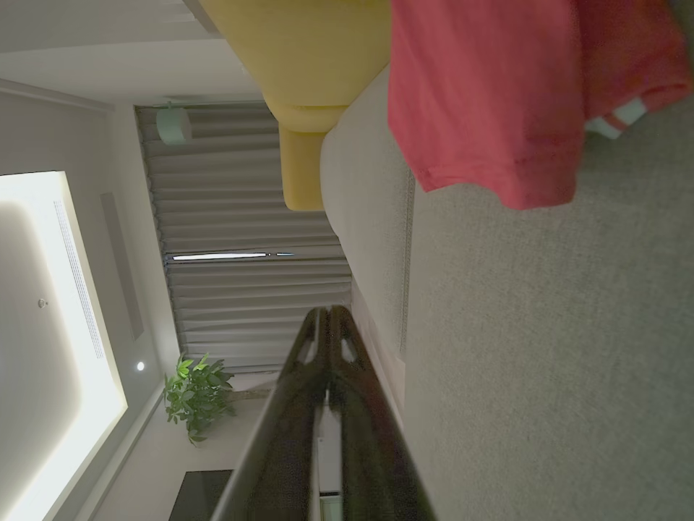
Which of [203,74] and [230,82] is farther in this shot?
[230,82]

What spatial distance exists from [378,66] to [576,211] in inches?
28.75

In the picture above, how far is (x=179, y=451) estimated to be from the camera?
300.0 cm

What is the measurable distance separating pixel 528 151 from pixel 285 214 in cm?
365.9

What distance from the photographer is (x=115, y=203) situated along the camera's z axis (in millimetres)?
3322

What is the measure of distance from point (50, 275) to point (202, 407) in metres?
1.69

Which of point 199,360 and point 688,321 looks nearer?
point 688,321

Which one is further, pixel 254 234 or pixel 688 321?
pixel 254 234

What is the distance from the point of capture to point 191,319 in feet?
12.80

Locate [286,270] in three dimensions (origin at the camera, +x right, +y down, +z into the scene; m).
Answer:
(-0.659, 0.116, 3.863)

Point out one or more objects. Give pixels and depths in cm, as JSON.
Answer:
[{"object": "garment", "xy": [483, 95], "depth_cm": 13.5}]

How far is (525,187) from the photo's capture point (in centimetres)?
12.4

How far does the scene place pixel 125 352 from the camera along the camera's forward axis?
3340mm

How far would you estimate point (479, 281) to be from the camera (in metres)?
0.23

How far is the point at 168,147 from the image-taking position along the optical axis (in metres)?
3.40

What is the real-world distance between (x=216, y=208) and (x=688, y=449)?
150.18 inches

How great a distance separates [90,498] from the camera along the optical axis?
246.5 centimetres

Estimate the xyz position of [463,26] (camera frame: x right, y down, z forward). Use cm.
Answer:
(4.3, -8.6, 14.0)
